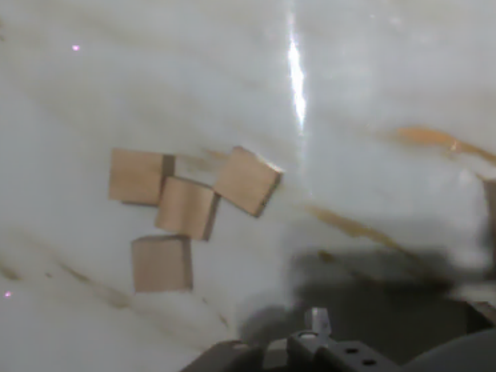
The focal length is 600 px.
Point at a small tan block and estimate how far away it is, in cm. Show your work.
Position in the image: (248, 179)
Opposite edges: (223, 166), (270, 194)
Span in the image = sqrt((270 - 223)^2 + (194 - 166)^2) = 55 px
Physical span ≈ 3.2 cm
Depth = focal length * physical span / span in the image = 600 * 3.2 / 55 = 34.9 cm
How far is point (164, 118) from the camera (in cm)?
37.7
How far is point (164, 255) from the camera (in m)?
0.349
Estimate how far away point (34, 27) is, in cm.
37.7
